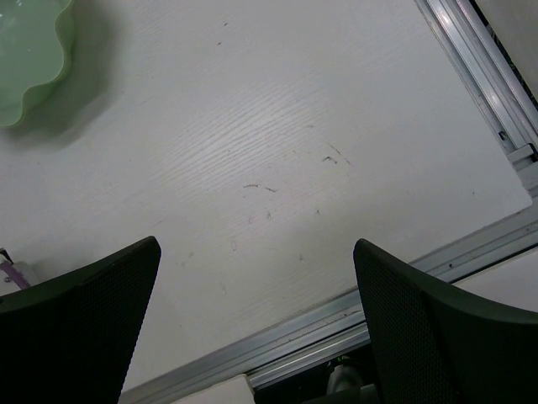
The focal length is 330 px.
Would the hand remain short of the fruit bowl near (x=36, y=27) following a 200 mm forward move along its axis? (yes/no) yes
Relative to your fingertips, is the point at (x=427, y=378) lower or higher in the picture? In the picture, the point at (x=427, y=378) appears lower than the fingertips.
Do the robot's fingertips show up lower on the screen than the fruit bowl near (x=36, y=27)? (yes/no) Yes.
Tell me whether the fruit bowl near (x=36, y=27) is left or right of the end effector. Left, as far as I can tell.
